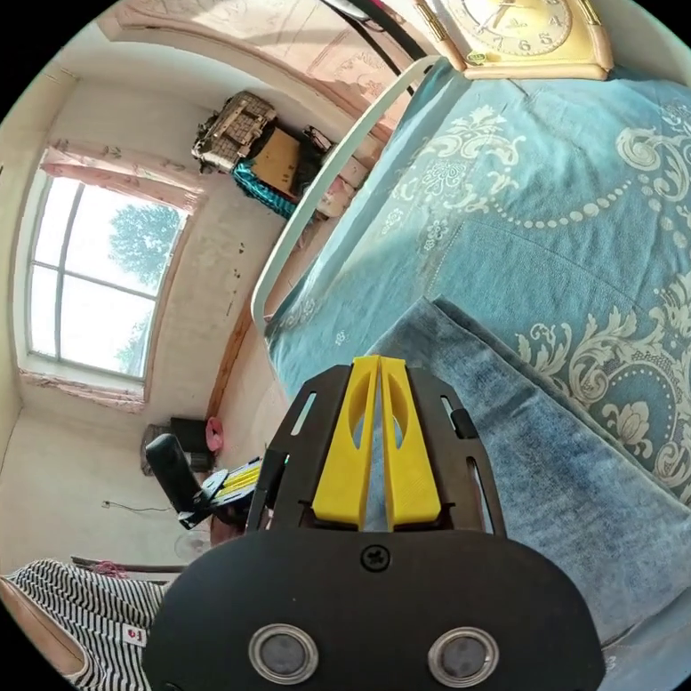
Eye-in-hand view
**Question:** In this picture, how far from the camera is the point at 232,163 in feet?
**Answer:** 5.3 feet

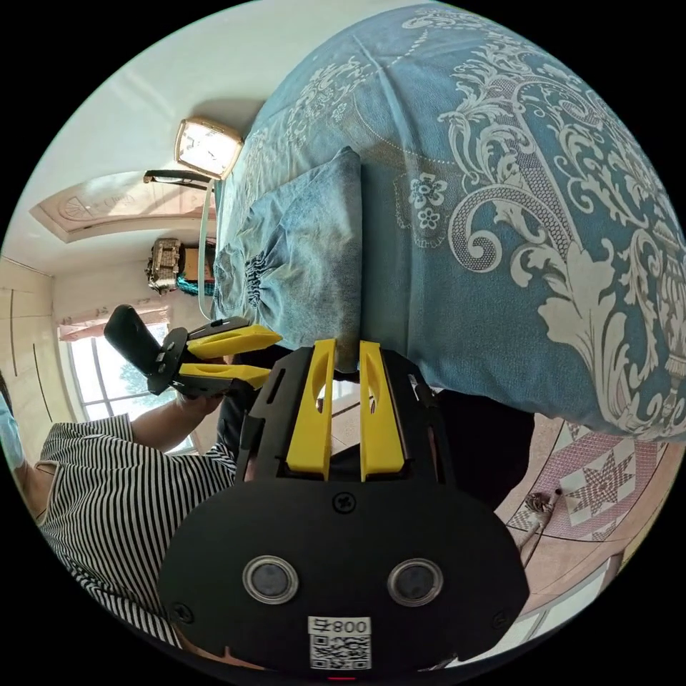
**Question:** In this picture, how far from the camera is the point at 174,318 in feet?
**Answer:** 8.8 feet

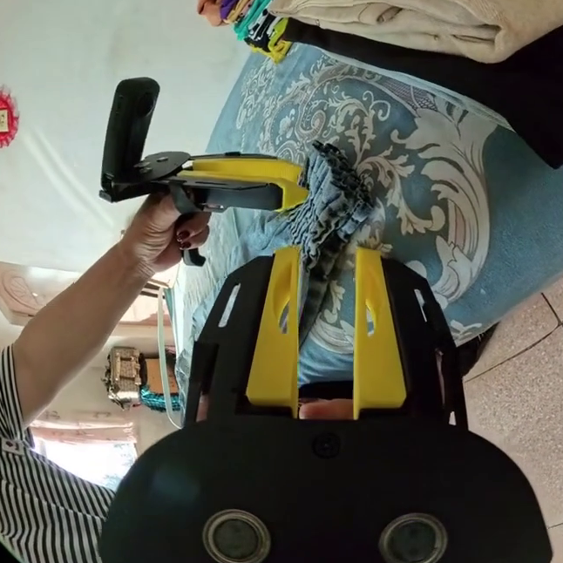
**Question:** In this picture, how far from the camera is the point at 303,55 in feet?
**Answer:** 1.2 feet

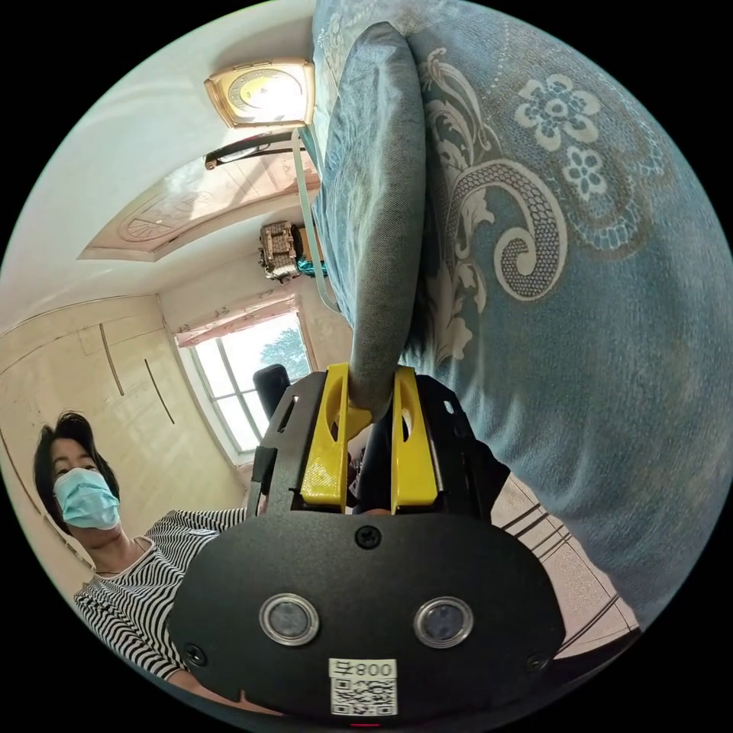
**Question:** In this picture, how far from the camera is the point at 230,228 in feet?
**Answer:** 5.8 feet

